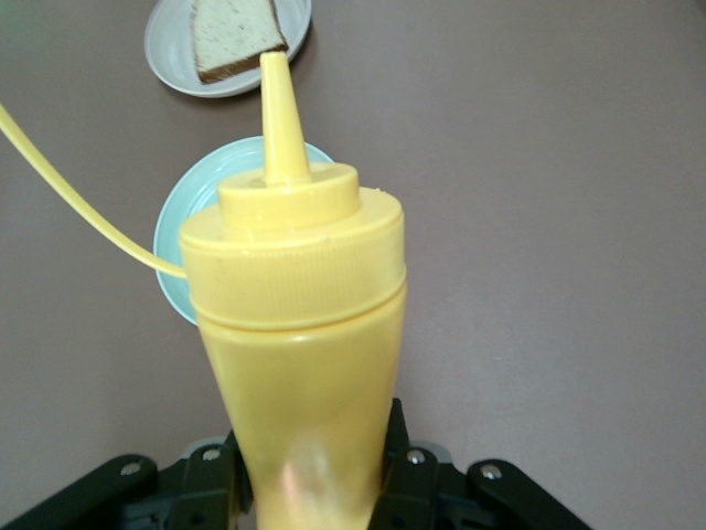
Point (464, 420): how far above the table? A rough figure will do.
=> Roughly 0 centimetres
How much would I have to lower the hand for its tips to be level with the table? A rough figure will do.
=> Roughly 20 centimetres
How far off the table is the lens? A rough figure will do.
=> Roughly 37 centimetres
